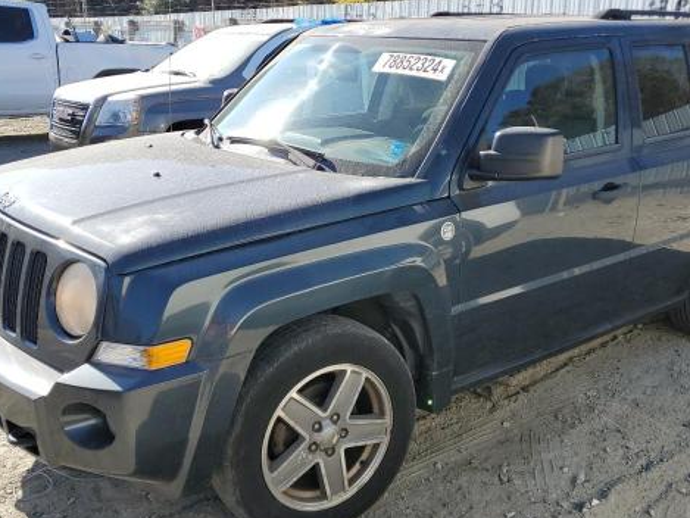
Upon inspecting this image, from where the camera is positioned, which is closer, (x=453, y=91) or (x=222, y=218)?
(x=222, y=218)

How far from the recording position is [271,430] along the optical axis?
270 cm

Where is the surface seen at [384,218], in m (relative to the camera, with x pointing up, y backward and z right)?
(0.15, -2.81, 0.15)

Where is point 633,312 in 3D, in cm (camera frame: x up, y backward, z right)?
(-29, -408, 155)

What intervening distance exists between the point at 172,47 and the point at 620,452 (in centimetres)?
1079

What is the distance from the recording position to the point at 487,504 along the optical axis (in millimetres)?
3142

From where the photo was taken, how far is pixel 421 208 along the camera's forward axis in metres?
2.91

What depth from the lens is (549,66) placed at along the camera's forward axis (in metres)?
3.43

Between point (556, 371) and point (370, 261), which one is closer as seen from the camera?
point (370, 261)

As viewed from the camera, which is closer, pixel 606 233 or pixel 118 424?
pixel 118 424

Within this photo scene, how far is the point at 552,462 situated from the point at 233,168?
1.94 m

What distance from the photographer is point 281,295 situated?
98.5 inches

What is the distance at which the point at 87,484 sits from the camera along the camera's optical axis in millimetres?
3199

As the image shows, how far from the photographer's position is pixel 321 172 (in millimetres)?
3047

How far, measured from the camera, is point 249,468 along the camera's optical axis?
2.61 meters

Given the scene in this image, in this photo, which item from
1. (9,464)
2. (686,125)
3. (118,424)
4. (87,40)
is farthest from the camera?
(87,40)

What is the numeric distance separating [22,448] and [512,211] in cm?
209

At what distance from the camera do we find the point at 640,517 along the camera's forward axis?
308 centimetres

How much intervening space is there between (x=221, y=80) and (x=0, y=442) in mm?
5112

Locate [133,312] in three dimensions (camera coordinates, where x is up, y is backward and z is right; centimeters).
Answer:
(-16, -228, -64)

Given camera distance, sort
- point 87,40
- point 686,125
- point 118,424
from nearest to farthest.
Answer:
point 118,424, point 686,125, point 87,40

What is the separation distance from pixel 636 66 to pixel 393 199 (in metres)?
1.74

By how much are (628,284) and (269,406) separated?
2.22 meters
